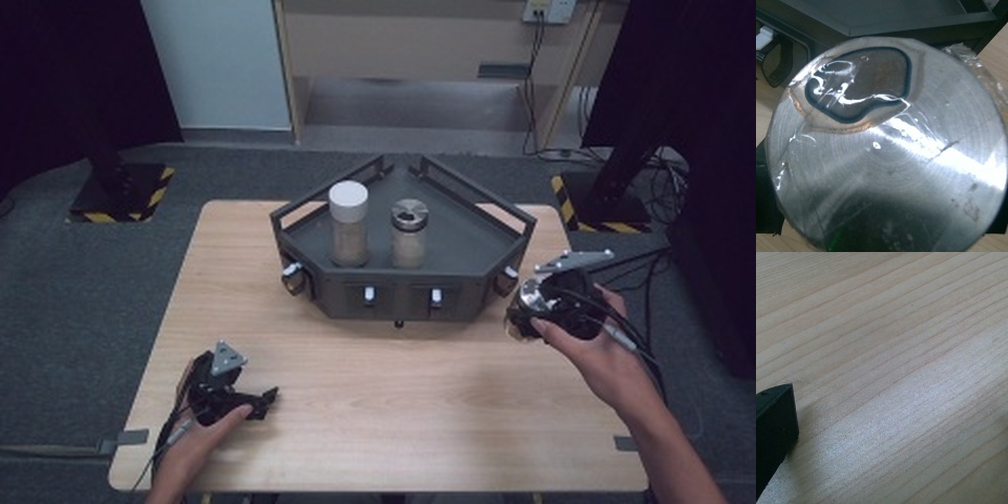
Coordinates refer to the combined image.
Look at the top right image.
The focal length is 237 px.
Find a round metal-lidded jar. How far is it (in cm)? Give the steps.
Position in the image: (887, 142)
Endpoints: (765, 144), (1007, 144)
Span in pixels = 1007 - 765 = 242 px
Real span ≈ 7.4 cm
Depth = focal length * real span / span in pixels = 237 * 7.4 / 242 = 7.2 cm
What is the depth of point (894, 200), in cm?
6.7
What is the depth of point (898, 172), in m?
0.069
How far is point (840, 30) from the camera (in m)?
0.167
